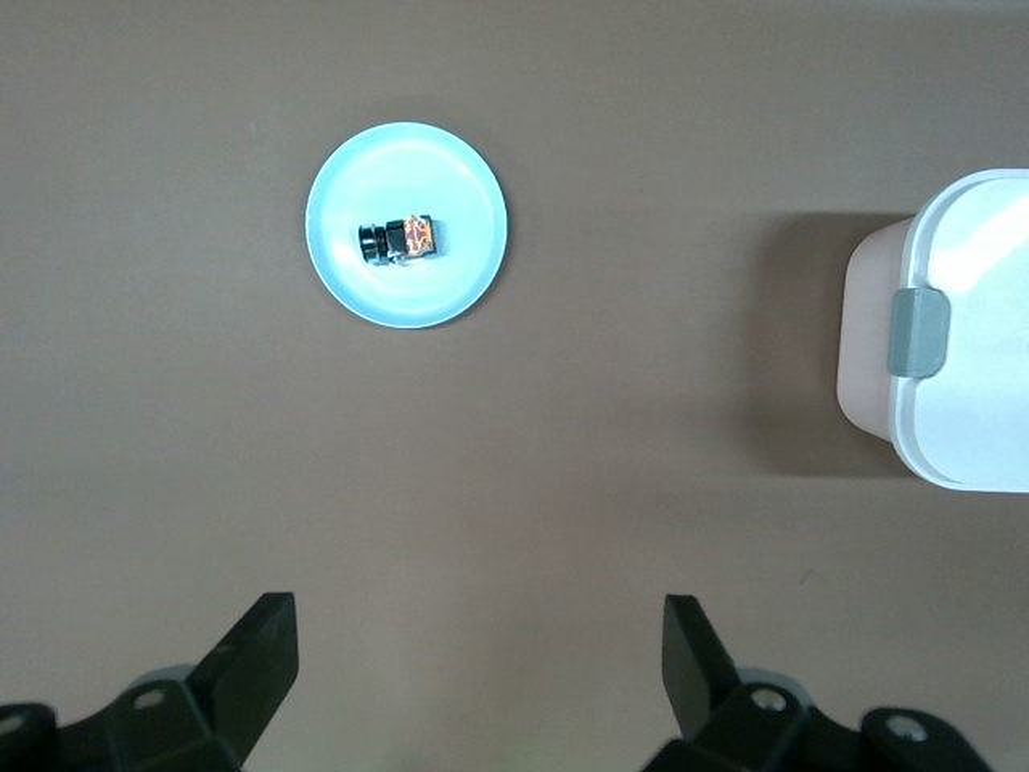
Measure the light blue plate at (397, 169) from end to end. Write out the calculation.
Physical size ≈ 18.5 cm
Edge pixels: (405, 123), (405, 327)
Size in pixels = 327 - 123 = 204 px
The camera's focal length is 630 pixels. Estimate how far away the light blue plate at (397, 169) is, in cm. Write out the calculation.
Depth = focal length · physical size / size in pixels = 630 · 18.5 / 204 = 57.1 cm
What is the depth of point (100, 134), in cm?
57.6
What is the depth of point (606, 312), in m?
0.602
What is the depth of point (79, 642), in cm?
63.9
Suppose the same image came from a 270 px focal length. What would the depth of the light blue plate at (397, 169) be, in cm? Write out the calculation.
Depth = focal length · physical size / size in pixels = 270 · 18.5 / 204 = 24.5 cm
